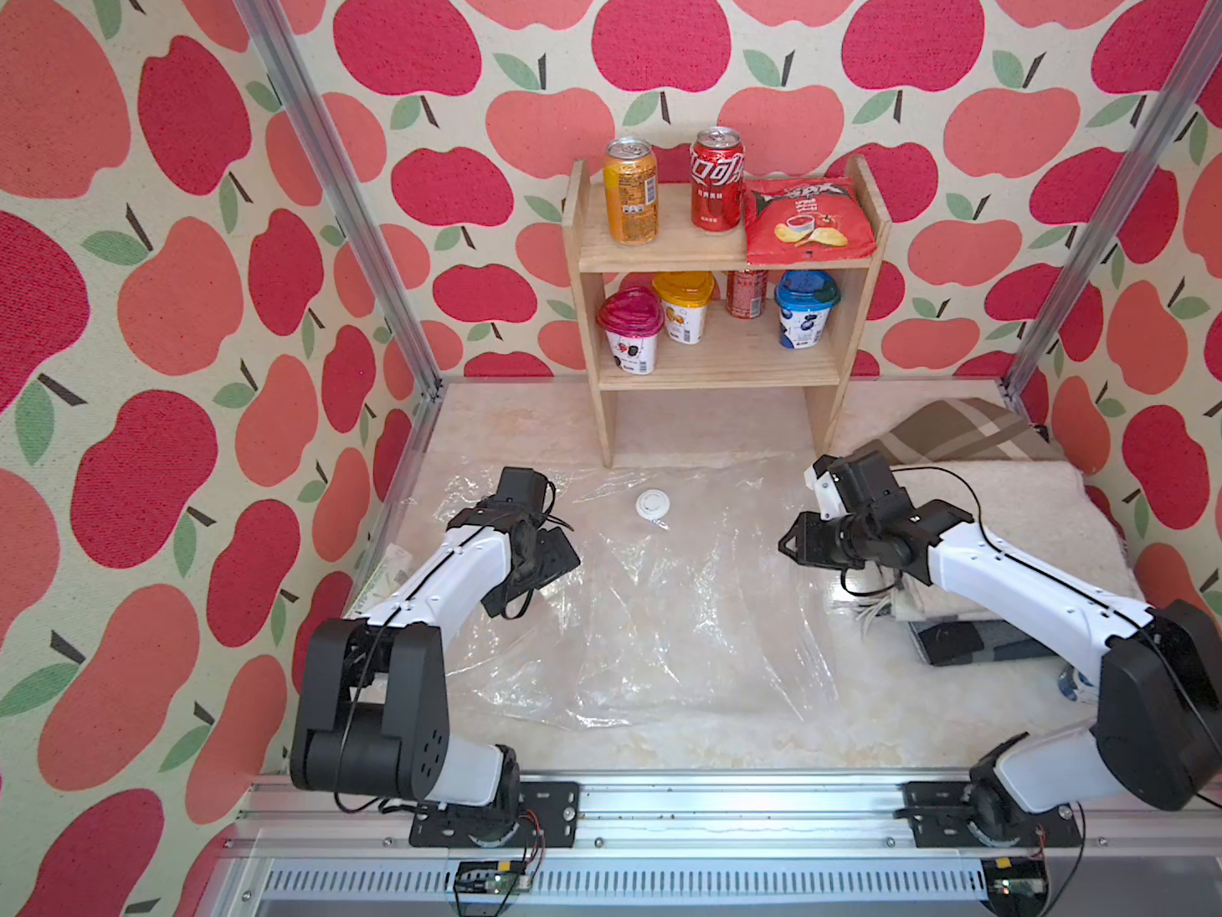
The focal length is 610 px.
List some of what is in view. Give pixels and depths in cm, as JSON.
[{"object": "pink lid cup", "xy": [630, 319], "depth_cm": 87.6}, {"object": "orange drink can", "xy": [630, 164], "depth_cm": 71.4}, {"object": "blue lid cup", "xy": [805, 300], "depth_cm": 91.4}, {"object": "yellow lid cup", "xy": [685, 297], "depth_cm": 92.4}, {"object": "small red can", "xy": [747, 292], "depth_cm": 98.0}, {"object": "wooden two-tier shelf", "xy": [736, 358], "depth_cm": 98.2}]
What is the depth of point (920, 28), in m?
0.81
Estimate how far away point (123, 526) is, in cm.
59.3
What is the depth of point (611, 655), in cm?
86.4
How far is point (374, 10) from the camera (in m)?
0.79
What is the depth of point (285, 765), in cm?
84.0
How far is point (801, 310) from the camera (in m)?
0.91
